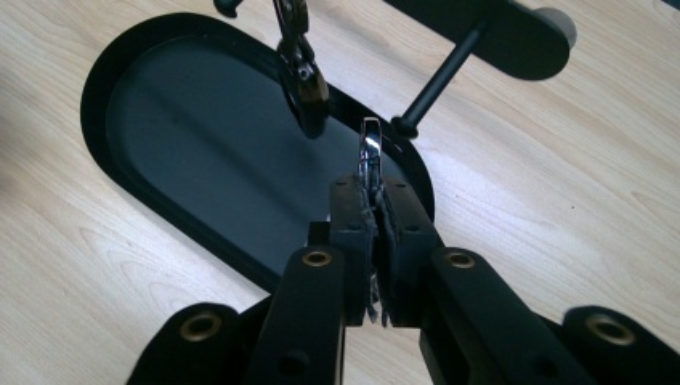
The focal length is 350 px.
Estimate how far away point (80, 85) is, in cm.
30.3
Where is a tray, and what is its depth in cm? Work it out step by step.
Pixel: (183, 135)
Endpoints: (162, 213), (271, 50)
Size in pixels = √((271 − 162)² + (213 − 50)²) = 196 px
Physical size ≈ 16.3 cm
Distance = focal length × physical size ÷ size in pixels = 350 × 16.3 ÷ 196 = 29.1 cm
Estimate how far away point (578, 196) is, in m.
0.286
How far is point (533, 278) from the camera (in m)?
0.275
